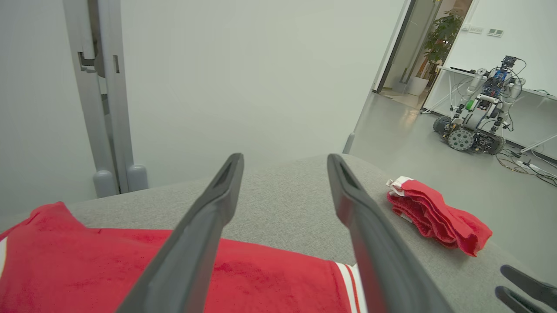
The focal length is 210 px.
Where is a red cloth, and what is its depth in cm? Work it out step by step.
Location: (447, 224)
Edges: (425, 236), (446, 204)
Size in pixels = sqrt((446 - 425)^2 + (236 - 204)^2) = 38 px
Real size: about 5.8 cm
Distance = focal length * real size / size in pixels = 210 * 5.8 / 38 = 32.1 cm
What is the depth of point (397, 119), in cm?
267.1
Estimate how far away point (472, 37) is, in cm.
268.8
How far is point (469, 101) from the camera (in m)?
2.18
